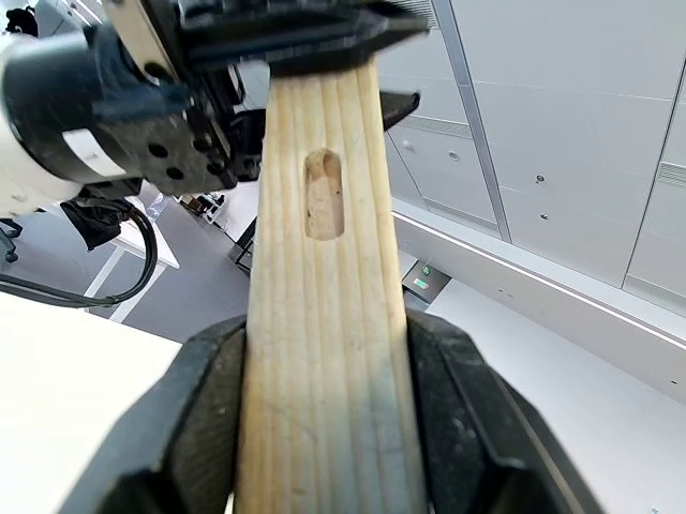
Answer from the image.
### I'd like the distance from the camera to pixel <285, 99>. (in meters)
Approximately 0.109 metres.

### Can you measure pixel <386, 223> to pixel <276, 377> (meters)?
It comes to 0.052 metres.

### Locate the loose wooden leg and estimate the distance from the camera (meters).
<322, 277>, 0.090 metres

